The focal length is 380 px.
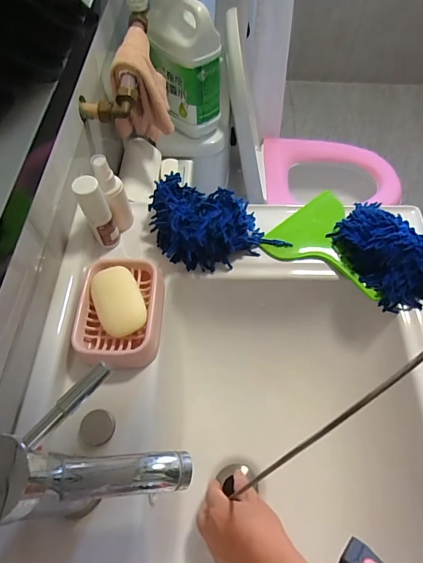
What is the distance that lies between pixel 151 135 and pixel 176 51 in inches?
5.70

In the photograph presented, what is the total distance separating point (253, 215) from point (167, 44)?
34.1 centimetres

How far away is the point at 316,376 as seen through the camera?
538mm

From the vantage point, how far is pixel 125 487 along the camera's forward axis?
0.291 metres

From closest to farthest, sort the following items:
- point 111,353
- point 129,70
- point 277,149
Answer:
point 111,353, point 129,70, point 277,149

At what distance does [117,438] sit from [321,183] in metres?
1.029

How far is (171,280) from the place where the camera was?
49.5 cm

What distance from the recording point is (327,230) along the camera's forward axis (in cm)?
51.4

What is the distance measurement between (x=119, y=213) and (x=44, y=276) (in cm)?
12.2

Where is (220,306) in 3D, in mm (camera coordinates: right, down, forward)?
(13, 34, 517)

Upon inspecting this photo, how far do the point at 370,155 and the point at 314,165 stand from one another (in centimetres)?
16.8

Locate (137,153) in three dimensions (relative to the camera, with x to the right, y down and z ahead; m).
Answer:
(-0.138, -0.239, 0.703)

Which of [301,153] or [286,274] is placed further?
[301,153]

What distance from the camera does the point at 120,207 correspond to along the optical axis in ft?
1.618

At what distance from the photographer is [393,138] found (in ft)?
5.810

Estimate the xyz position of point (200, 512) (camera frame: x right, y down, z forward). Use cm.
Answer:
(-1.1, 25.8, 44.0)

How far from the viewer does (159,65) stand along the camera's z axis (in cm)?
68.3

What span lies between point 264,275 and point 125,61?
1.173ft

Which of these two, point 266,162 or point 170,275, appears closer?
point 170,275

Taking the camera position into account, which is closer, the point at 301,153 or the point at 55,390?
the point at 55,390

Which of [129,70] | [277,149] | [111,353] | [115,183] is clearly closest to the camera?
[111,353]

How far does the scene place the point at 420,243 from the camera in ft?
1.482

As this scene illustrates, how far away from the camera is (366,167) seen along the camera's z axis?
3.669ft
